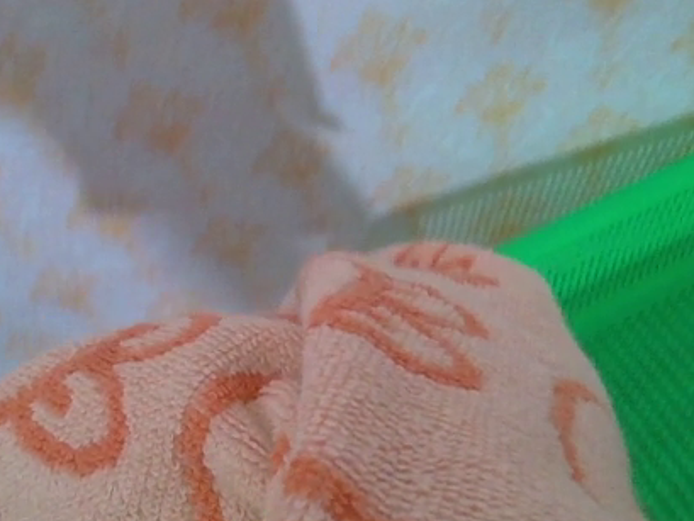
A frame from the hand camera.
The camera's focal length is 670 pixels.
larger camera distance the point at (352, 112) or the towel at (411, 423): The point at (352, 112).
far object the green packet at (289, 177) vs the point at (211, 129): No green packet in this image.
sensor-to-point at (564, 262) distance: 472 millimeters.
